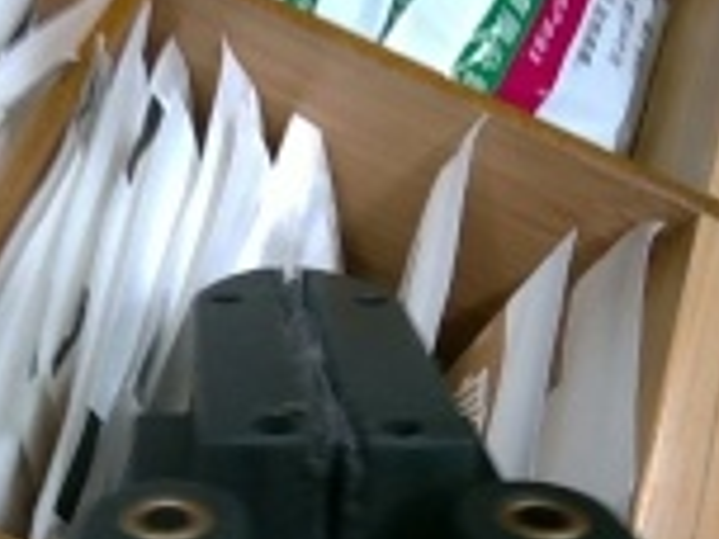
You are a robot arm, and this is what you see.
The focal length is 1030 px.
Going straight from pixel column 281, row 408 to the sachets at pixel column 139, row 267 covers 0.9 inches.
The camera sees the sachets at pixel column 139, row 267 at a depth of 3.9 inches.
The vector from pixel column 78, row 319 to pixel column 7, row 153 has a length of 0.8 inches.
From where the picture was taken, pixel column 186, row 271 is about 4.0 inches away.
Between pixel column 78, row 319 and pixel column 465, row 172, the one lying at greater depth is pixel column 465, row 172.
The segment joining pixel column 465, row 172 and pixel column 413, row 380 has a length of 1.6 inches.
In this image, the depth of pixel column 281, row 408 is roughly 3.3 inches.
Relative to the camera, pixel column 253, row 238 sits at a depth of 4.1 inches.
